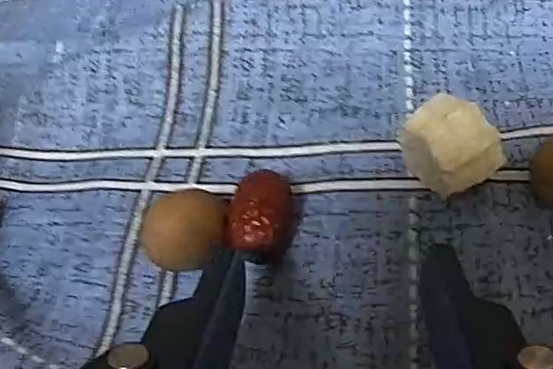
Input: Once the image is turned upside down by a half-turn rotation, is the pale cube located at (451, 143) on the right or left of the red date?
Output: left
Input: To stack the red date on top of the pale cube located at (451, 143), which way across the picture must the red date be moved, right or left?
Output: right
Input: For a grab at the centre of this view, which way should the robot correct to get the brown fruit located at (183, 228), left or right?
Output: left
Input: If rows were numbered upward starting from the bottom edge, which of the pale cube located at (451, 143) or the red date would be in a higher-numbered row?
Output: the pale cube
